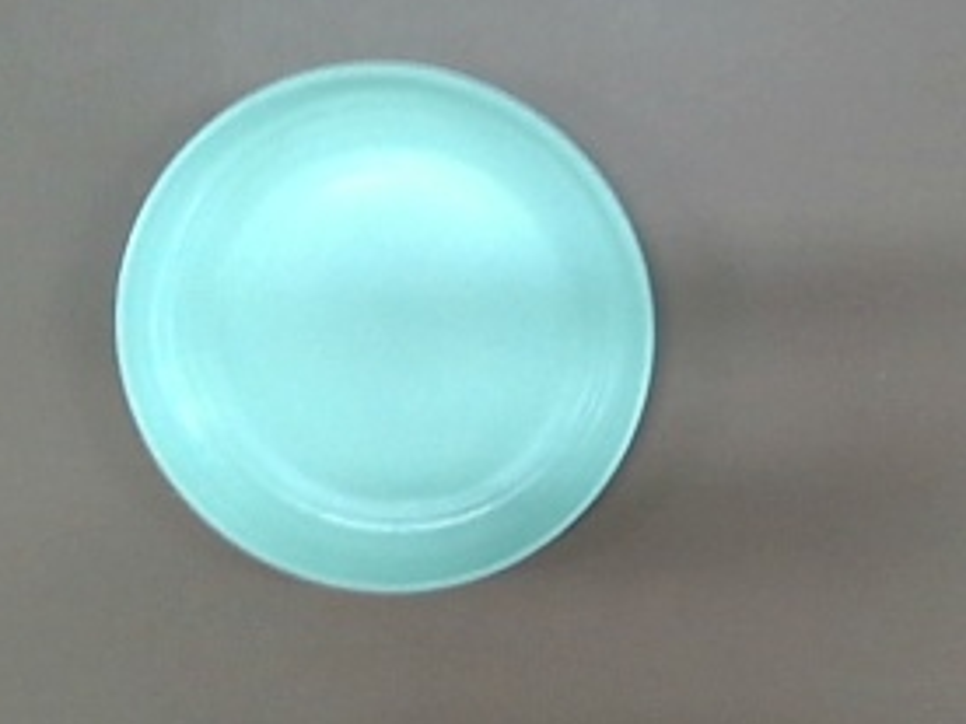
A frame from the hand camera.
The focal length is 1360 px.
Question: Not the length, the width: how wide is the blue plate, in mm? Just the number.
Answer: 198

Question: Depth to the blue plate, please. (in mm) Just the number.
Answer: 517

